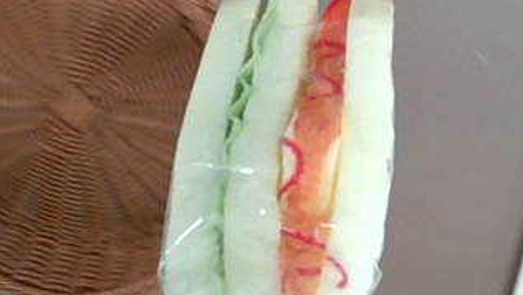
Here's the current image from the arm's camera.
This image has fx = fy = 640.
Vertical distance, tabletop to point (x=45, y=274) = 4 centimeters
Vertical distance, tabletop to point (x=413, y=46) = 0 centimeters
